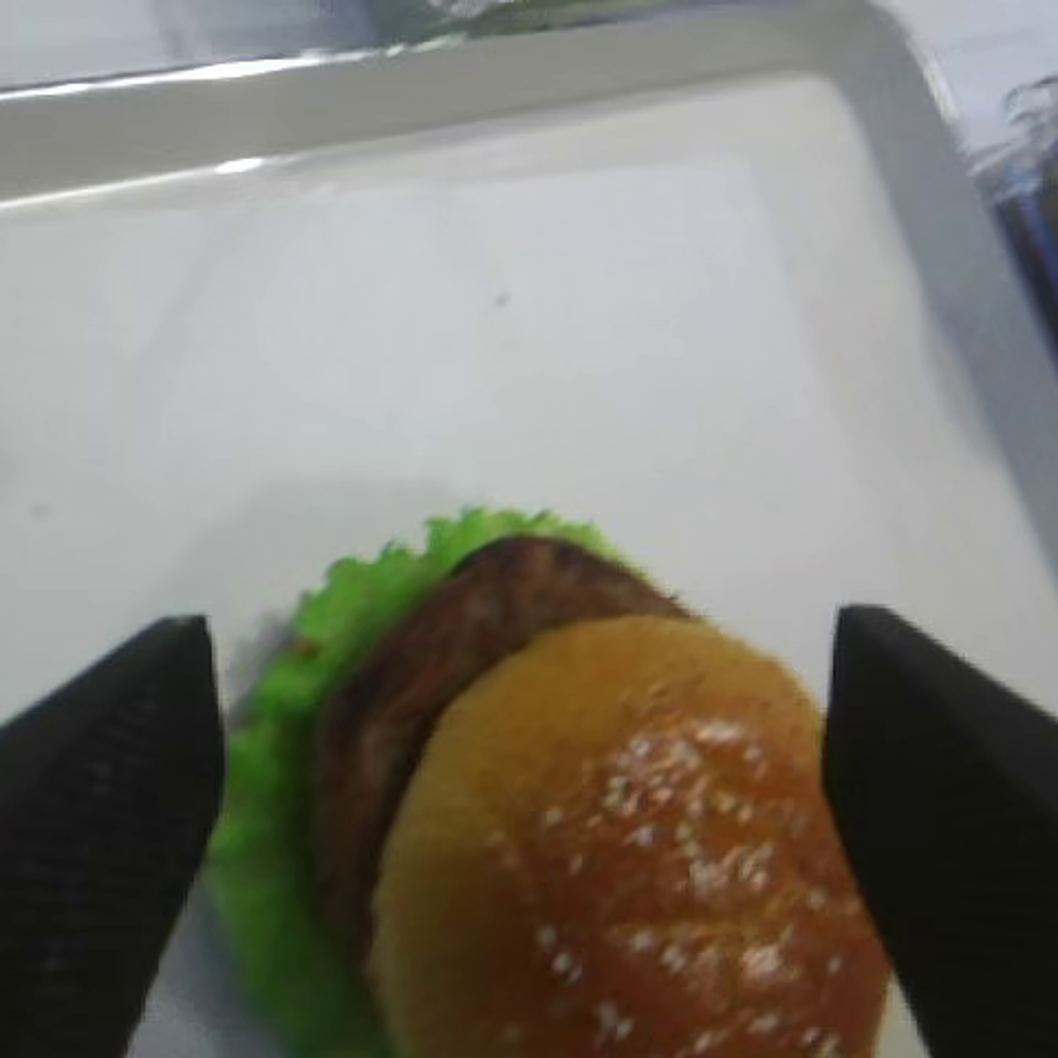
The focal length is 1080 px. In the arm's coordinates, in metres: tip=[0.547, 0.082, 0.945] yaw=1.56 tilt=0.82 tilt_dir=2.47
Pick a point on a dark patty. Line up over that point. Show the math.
Dark patty: pixel (446, 640)
Spot straight below the gripper: (280, 734)
Offset right in the picture ~ 0.021 m
Offset up in the picture ~ 0.014 m
Picture right, in the arm's axes = (cos(yaw), sin(yaw)) = (cos(1.56), sin(1.56)) = (0.011, 1.000)
Picture up, in the arm's axes = (-sin(yaw), cos(yaw)) = (-1.000, 0.011)
Move = offset right * picture right + offset up * picture up = 0.021 * (0.011, 1.000) + 0.014 * (-1.000, 0.011) = (-0.014, 0.021) m
New position = tip + move = (0.547, 0.082) + (-0.014, 0.021) = (0.533, 0.103) m
Length of the move = sqrt((-0.014)**2 + 0.021**2) = 0.025 m
Lined up to begin with (within 0.02 m)? 0.025 >= 0.02, so no
